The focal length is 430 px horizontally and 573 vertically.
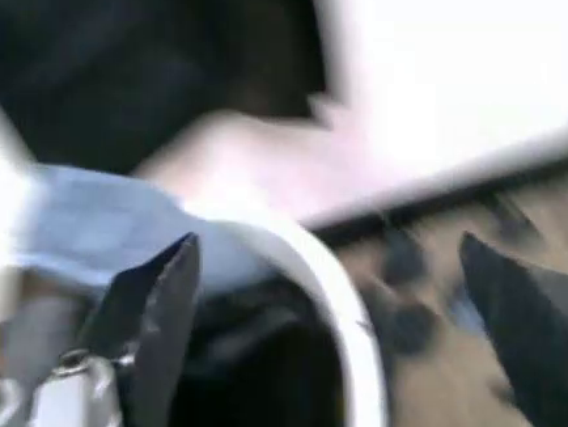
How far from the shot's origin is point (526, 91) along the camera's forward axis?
495mm

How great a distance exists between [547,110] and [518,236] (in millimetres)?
118

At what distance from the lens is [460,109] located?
503mm

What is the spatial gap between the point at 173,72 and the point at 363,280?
12.17 inches

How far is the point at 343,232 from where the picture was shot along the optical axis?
1.946ft

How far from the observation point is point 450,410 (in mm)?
449

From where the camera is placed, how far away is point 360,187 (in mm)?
561

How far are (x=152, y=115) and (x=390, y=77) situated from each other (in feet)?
0.846

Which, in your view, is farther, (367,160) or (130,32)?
(367,160)

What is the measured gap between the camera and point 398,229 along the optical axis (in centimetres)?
58.4

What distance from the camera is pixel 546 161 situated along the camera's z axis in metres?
0.552

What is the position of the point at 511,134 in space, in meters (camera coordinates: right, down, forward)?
(0.282, -0.073, 0.528)

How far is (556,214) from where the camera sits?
537 mm

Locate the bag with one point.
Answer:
[250,396]

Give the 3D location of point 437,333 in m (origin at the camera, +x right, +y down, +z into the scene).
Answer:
(0.184, 0.107, 0.498)

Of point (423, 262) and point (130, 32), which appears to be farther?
point (423, 262)

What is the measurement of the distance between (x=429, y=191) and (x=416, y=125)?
8.8 centimetres
